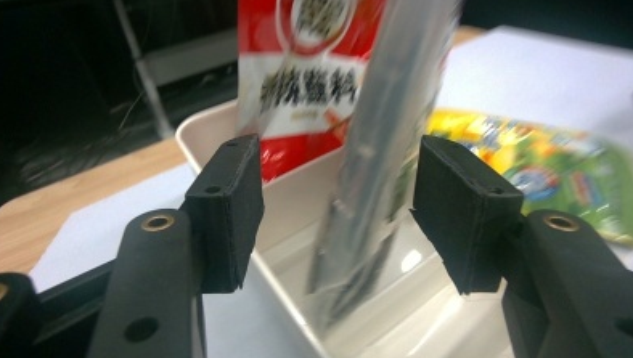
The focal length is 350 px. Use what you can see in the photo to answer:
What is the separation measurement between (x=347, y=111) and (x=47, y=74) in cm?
153.9

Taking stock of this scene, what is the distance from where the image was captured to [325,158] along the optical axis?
0.250 metres

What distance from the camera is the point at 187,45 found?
1.538m

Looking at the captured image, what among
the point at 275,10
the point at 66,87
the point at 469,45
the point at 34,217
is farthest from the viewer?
the point at 66,87

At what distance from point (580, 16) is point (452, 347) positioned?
2.195 feet

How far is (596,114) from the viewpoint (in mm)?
385

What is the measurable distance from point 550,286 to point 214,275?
6.9 cm

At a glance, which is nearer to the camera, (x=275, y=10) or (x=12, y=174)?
(x=275, y=10)

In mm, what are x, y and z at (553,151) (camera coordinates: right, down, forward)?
(208, -24, 302)

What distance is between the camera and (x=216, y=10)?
1.580m

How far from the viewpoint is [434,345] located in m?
0.202

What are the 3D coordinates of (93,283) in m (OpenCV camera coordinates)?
(-0.043, 0.020, 0.067)

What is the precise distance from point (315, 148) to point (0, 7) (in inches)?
36.74

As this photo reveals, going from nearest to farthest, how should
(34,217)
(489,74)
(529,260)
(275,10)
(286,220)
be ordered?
(529,260) < (275,10) < (286,220) < (34,217) < (489,74)

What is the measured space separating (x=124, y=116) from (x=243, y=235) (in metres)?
1.903

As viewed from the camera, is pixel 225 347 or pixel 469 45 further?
pixel 469 45

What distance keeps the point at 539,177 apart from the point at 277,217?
0.215 meters

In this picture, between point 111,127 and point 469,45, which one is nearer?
point 469,45

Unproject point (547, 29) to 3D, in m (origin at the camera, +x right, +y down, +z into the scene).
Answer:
(0.436, -0.283, 0.651)

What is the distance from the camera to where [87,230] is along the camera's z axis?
0.982 ft

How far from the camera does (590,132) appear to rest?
360mm

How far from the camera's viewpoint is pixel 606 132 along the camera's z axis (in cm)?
35.8

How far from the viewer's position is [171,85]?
5.819ft
